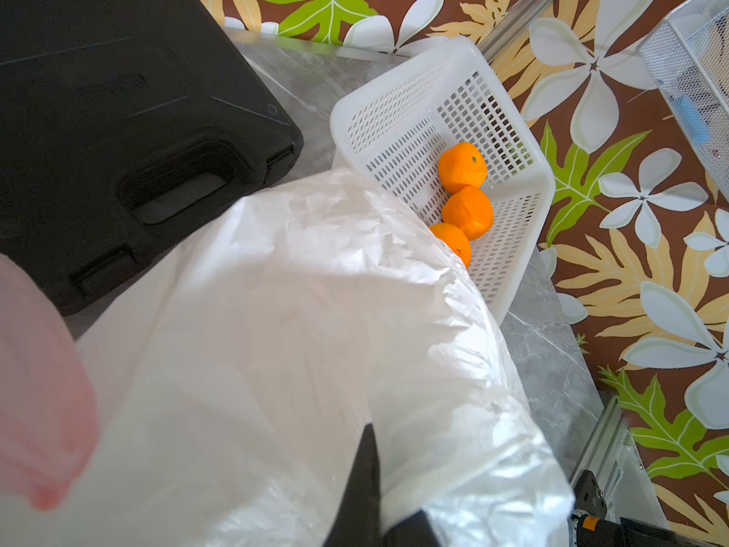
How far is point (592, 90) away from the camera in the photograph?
52.7 cm

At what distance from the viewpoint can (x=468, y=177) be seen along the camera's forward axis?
1.480 ft

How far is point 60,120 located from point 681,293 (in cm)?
80.6

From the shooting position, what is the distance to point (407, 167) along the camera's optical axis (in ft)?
1.489

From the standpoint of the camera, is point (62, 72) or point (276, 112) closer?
point (62, 72)

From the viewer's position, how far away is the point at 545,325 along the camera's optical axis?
556 millimetres

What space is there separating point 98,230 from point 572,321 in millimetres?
791

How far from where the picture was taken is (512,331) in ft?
1.645

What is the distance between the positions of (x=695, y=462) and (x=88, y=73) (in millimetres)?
986

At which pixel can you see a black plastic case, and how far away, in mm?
[84,118], 210 mm

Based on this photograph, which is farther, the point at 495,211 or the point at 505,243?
the point at 495,211

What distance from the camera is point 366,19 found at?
1.488 ft

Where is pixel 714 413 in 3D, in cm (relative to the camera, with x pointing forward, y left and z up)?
(50.7, -61.0, -22.8)

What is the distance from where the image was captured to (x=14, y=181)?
0.186 metres

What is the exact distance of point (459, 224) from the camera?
43.6 centimetres

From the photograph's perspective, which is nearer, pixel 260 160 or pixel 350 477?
pixel 350 477

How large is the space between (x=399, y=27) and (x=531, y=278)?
0.475 meters

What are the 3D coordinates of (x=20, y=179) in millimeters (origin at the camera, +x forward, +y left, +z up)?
(187, 200, 51)
